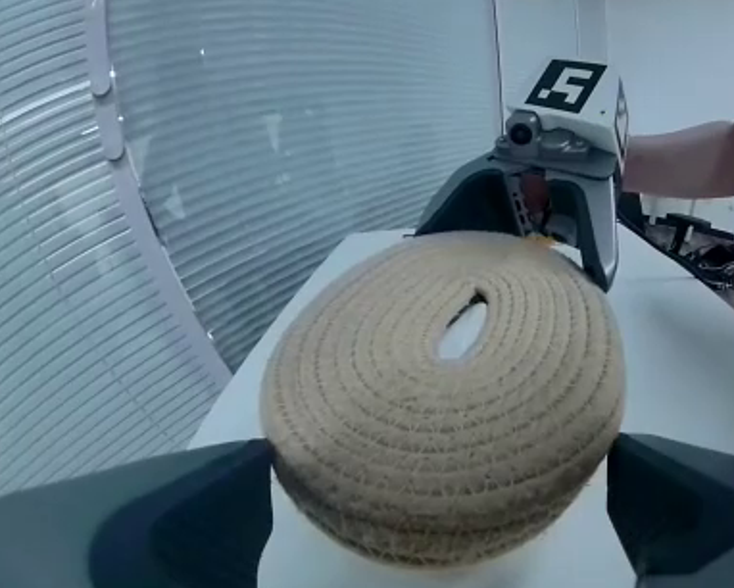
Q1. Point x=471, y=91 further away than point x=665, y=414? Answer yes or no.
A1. yes

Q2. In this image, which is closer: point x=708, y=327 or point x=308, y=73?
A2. point x=708, y=327

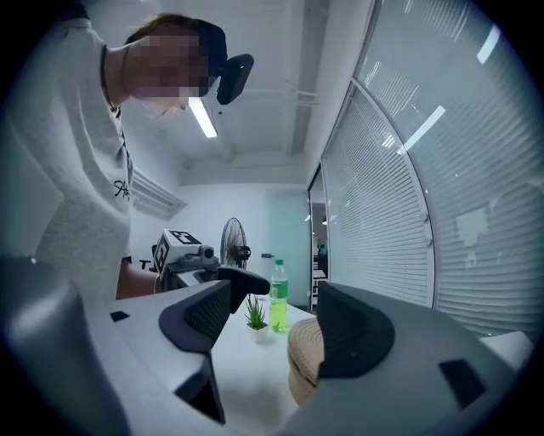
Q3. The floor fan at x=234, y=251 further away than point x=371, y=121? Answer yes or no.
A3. yes

